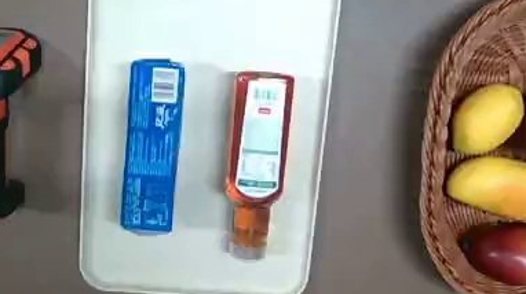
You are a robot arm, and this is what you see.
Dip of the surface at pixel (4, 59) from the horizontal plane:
62°
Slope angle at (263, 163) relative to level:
1°
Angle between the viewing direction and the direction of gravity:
11°
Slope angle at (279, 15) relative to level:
0°
